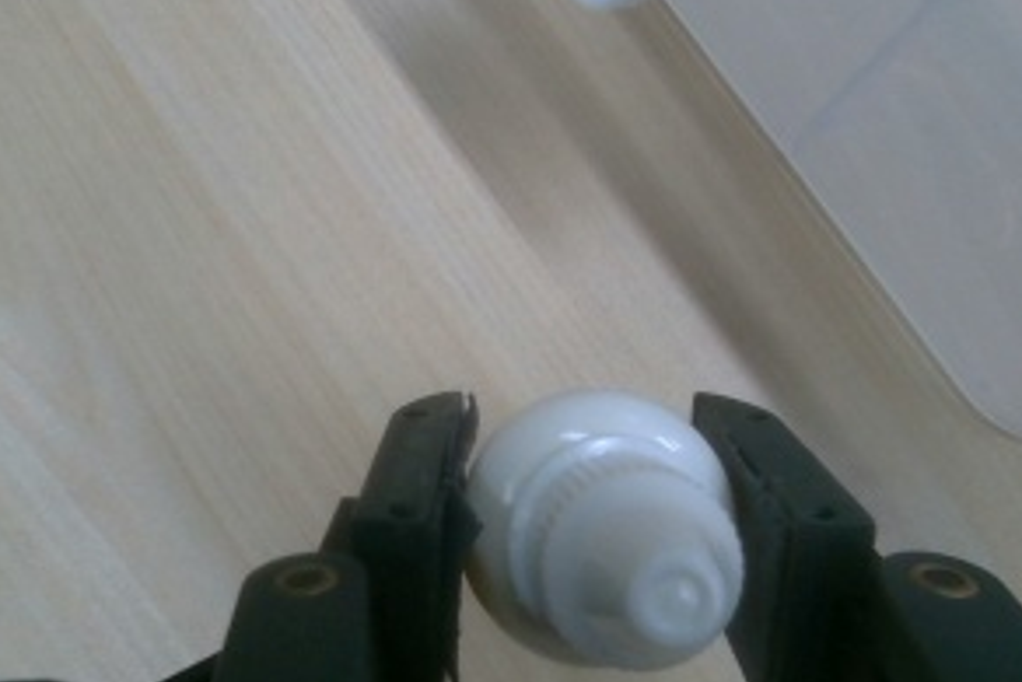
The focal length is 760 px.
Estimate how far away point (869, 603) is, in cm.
7.0
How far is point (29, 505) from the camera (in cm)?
15.5
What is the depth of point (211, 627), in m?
0.155
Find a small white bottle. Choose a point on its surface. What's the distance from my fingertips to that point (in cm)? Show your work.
Where the fingertips would meet: at (566, 446), depth ≈ 11.2 cm
Small white bottle: at (607, 543), depth ≈ 7.0 cm
Forward = object depth − fingertip depth = 7.0 − 11.2 = -4.2 cm
Right of the fingertips ≈ 0.1 cm
Down from the fingertips ≈ 0.7 cm
Total distance = √(forward² + right² + down²) = √((-4.2)² + 0.1² + 0.7²) = 4.3 cm
